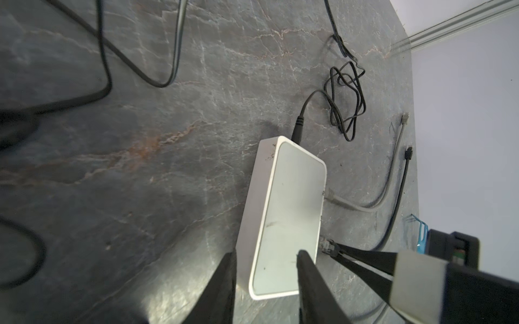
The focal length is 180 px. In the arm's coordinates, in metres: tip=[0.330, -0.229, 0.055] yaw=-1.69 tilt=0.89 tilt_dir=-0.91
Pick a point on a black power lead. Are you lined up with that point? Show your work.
Black power lead: at (298, 126)
Going straight down, the gripper lands at: (221, 244)
Gap right in the image: about 0.061 m
Gap up in the image: about 0.085 m
Image right, in the arm's axes = (cos(yaw), sin(yaw)) = (cos(-1.69), sin(-1.69)) = (-0.119, -0.993)
Image up, in the arm's axes = (-sin(yaw), cos(yaw)) = (0.993, -0.119)
Move = gap right * image right + gap up * image up = 0.061 * (-0.119, -0.993) + 0.085 * (0.993, -0.119) = (0.077, -0.071) m
Target = tip + move = (0.330, -0.229) + (0.077, -0.071) = (0.407, -0.300) m
Length of the move = sqrt(0.077^2 + (-0.071)^2) = 0.105 m
Lined up (within 0.02 m)? 0.105 >= 0.02, so no
